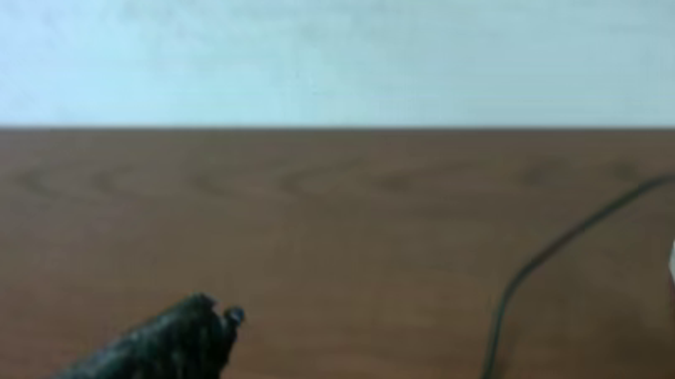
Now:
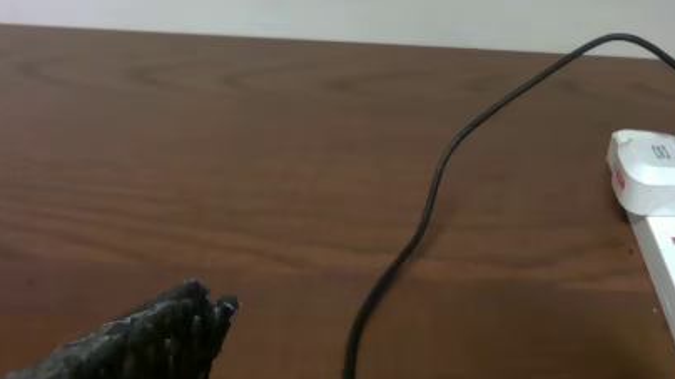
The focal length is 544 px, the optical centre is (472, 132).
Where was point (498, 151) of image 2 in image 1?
[557, 262]
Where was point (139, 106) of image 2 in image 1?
[205, 219]
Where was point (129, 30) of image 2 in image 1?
[191, 125]
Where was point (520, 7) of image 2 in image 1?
[570, 87]
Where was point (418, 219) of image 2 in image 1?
[481, 354]
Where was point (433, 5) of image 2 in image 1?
[482, 90]
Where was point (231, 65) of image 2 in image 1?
[288, 164]
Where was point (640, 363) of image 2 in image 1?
out of view
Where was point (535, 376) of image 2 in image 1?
out of view
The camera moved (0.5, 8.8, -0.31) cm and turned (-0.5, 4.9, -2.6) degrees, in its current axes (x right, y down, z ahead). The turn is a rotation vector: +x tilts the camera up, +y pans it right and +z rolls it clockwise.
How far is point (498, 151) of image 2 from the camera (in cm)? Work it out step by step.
In image 1: (557, 262)
Lens distortion: small
With the camera's turn undone = (557, 262) rotated by (0.5, -4.9, 2.6) degrees = (504, 258)
Parallax in y = 258 - 151 = 107 px
Pixels from centre = 258 - 132 = 126 px
Depth = (focal length * move down - pixels from centre * move ahead) / parallax = (544 * 8.8 - 126 * (-0.31)) / 107 = (4787.2 - (-39.06)) / 107 = 4826.26 / 107 = 45.1 cm
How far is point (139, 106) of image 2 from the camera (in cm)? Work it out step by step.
In image 1: (205, 219)
Lens distortion: small
With the camera's turn undone = (205, 219) rotated by (0.5, -4.9, 2.6) degrees = (141, 204)
Parallax in y = 204 - 106 = 98 px
Pixels from centre = 204 - 132 = 72 px
Depth = (focal length * move down - pixels from centre * move ahead) / parallax = (544 * 8.8 - 72 * (-0.31)) / 98 = (4787.2 - (-22.32)) / 98 = 4809.52 / 98 = 49.1 cm
